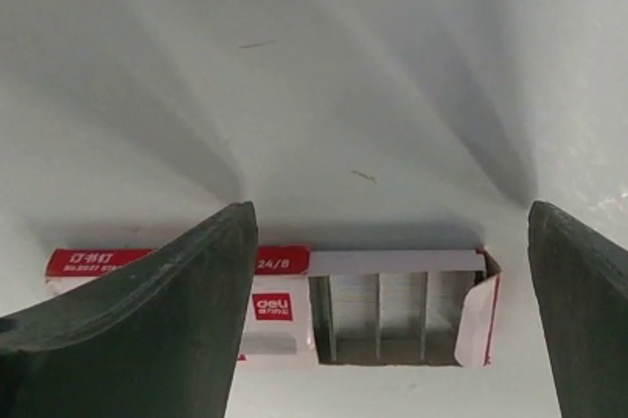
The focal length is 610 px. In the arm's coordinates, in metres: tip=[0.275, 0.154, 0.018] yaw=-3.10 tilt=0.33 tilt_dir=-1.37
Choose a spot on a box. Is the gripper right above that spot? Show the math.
Box: at (359, 303)
Spot straight below the gripper: (391, 211)
Gap right in the picture ≈ -0.009 m
Gap up in the picture ≈ -0.032 m
Picture right, in the arm's axes = (cos(yaw), sin(yaw)) = (cos(-3.10), sin(-3.10)) = (-0.999, -0.042)
Picture up, in the arm's axes = (-sin(yaw), cos(yaw)) = (0.042, -0.999)
Move = gap right × picture right + gap up × picture up = -0.009 × (-0.999, -0.042) + (-0.032) × (0.042, -0.999) = (0.008, 0.032) m
Target = tip + move = (0.275, 0.154) + (0.008, 0.032) = (0.283, 0.186) m
Length of the move = √(0.008² + 0.032²) = 0.033 m
Lined up (within 0.02 m)? 0.033 ≥ 0.02, so no
